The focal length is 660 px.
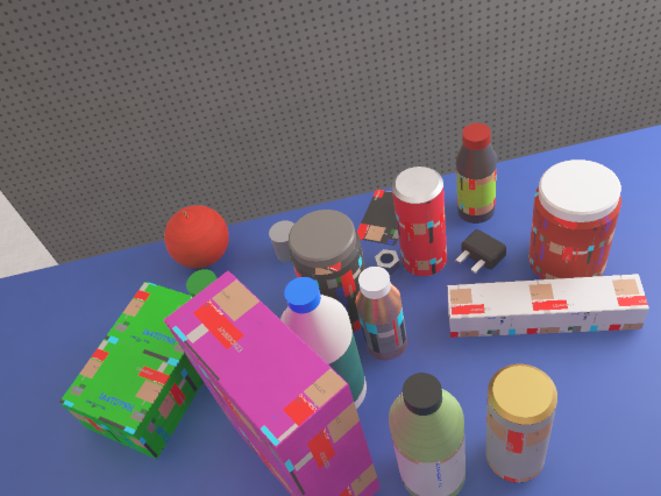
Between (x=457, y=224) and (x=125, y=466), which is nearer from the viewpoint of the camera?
(x=125, y=466)

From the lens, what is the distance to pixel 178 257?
2.646 feet

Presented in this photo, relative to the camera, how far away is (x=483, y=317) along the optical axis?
688mm

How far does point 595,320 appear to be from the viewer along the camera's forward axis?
0.68 m

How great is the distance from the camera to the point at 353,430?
51.7cm

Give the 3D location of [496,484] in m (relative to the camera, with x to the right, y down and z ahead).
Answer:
(0.154, 0.220, 0.616)

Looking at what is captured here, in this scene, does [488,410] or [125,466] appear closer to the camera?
[488,410]

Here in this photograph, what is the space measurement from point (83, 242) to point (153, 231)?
0.488ft

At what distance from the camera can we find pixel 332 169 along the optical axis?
131.4cm

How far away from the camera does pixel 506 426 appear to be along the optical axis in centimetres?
52.9

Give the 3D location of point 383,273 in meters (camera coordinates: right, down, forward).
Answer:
(0.051, 0.024, 0.645)

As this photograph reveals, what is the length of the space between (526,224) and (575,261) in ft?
0.39

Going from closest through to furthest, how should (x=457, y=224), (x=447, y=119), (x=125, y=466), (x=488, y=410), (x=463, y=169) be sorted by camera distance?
(x=488, y=410) < (x=125, y=466) < (x=463, y=169) < (x=457, y=224) < (x=447, y=119)

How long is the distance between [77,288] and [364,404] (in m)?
0.42

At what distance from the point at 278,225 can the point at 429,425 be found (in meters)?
0.37

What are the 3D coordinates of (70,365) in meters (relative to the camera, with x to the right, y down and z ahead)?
(-0.315, 0.142, 0.784)

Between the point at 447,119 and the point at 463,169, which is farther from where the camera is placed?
the point at 447,119

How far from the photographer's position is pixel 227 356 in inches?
19.72

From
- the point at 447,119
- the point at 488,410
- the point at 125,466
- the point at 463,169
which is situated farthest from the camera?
the point at 447,119

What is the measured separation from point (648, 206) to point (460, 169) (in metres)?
0.23

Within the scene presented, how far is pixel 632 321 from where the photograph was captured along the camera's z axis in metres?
0.68

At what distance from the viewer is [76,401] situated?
2.205ft

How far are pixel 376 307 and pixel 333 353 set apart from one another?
0.258ft
